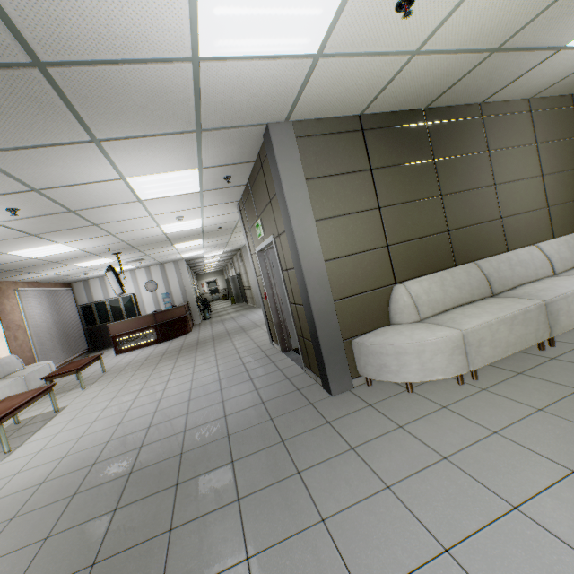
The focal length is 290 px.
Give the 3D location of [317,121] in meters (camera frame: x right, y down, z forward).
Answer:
(0.36, -2.00, 3.47)

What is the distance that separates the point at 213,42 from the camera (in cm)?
202

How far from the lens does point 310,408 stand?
10.9ft

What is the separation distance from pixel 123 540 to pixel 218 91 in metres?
3.64

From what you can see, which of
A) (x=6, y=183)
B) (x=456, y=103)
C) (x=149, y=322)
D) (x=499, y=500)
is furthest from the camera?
(x=149, y=322)

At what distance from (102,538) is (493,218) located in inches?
223

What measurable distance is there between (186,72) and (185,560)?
11.2ft

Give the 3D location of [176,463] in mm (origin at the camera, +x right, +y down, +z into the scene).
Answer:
(-1110, 1765, 2875)

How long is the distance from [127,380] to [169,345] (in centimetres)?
343

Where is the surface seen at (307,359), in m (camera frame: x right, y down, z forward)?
(0.30, 1.06, 4.23)

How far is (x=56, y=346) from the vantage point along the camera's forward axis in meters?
10.3

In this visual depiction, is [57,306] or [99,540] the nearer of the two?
[99,540]

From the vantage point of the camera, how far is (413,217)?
3840 mm

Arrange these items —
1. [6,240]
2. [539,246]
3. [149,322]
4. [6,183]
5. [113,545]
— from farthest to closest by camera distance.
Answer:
[149,322] → [6,240] → [539,246] → [6,183] → [113,545]

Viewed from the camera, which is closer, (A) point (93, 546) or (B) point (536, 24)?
(A) point (93, 546)

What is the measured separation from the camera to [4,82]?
76.2 inches

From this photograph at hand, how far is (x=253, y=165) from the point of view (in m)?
4.41

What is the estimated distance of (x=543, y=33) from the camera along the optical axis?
2842 mm

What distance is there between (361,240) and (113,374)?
739cm

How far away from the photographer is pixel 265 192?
4172 millimetres

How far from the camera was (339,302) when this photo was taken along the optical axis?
354 centimetres

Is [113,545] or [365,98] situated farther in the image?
[365,98]

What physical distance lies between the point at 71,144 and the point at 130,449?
3.35 meters
